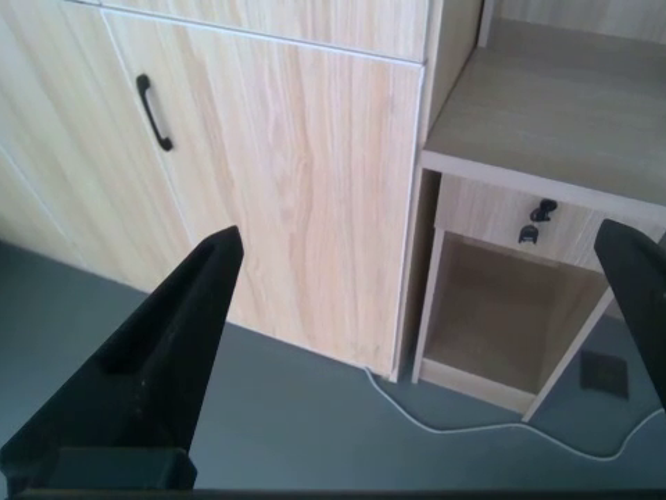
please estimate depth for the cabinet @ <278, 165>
Looks like 25.4 inches.

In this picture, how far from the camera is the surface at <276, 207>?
27.9 inches from the camera.

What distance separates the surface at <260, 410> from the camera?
Depth: 38.1 inches.

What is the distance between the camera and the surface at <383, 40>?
Approximately 18.3 inches.

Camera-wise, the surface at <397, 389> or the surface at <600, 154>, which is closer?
The surface at <600, 154> is closer.

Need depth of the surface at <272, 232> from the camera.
29.8 inches.

